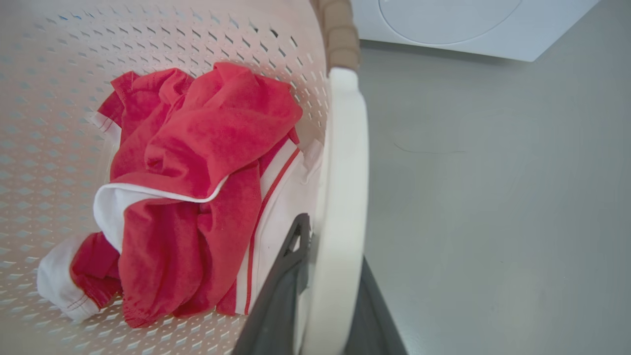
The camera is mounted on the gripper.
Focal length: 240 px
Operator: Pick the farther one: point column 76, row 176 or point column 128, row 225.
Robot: point column 76, row 176
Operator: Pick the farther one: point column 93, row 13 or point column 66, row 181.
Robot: point column 66, row 181
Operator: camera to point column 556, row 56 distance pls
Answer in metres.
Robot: 0.231m
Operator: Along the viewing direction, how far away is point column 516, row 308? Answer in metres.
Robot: 0.224m
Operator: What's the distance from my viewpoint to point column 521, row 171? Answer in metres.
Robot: 0.232m
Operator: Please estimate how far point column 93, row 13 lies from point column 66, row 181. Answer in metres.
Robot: 0.139m
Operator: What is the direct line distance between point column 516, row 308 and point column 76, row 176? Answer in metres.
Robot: 0.422m
